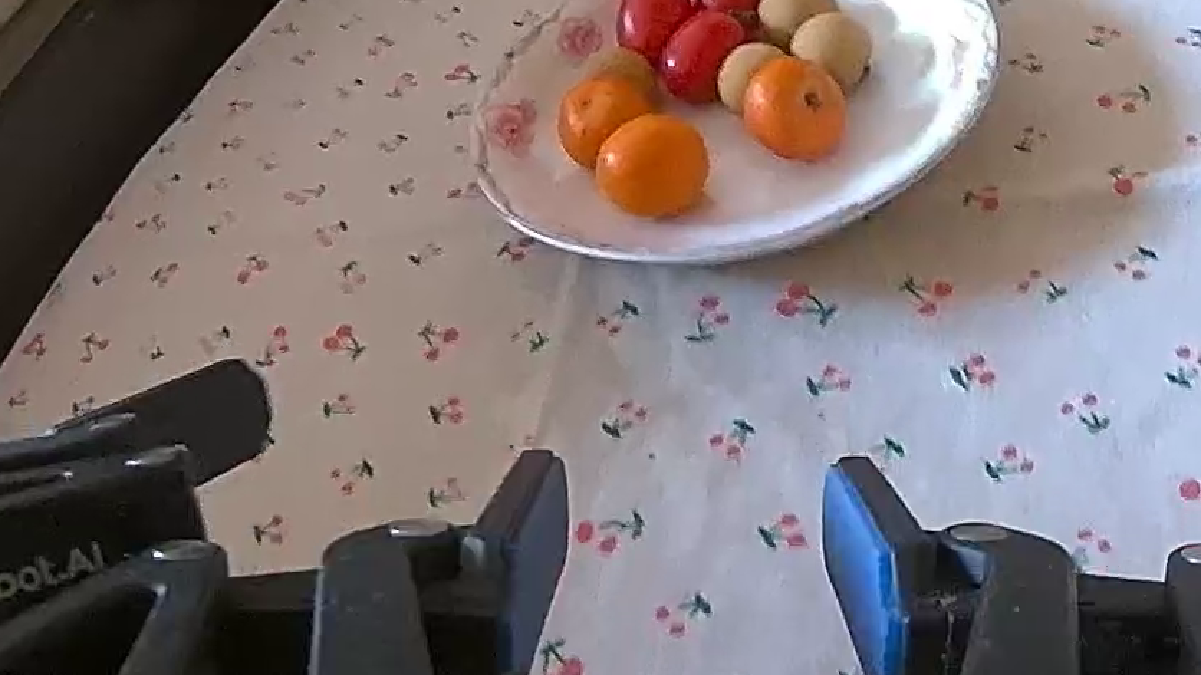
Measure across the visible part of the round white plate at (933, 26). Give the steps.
Physical size ≈ 17.9 cm
Edges: (474, 156), (996, 36)
Apparent size = √((996 − 474)² + (156 − 36)²) = 536 px
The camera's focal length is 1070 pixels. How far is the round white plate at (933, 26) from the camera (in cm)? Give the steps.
Depth = focal length × physical size / apparent size = 1070 × 17.9 / 536 = 35.7 cm
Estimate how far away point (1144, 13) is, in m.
0.369
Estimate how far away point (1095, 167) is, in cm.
32.4
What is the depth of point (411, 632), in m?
0.076
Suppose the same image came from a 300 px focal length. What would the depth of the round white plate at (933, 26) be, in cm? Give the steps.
Depth = focal length × physical size / apparent size = 300 × 17.9 / 536 = 10.0 cm
